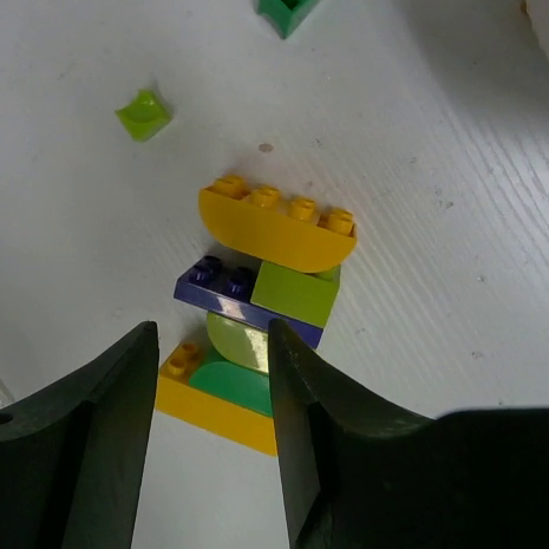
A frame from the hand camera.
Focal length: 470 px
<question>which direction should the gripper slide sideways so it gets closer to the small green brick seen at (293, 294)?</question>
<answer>Right.</answer>
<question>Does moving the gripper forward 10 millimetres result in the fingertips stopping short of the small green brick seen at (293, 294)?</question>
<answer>Yes.</answer>
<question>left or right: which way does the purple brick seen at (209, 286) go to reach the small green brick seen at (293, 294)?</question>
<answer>Right.</answer>
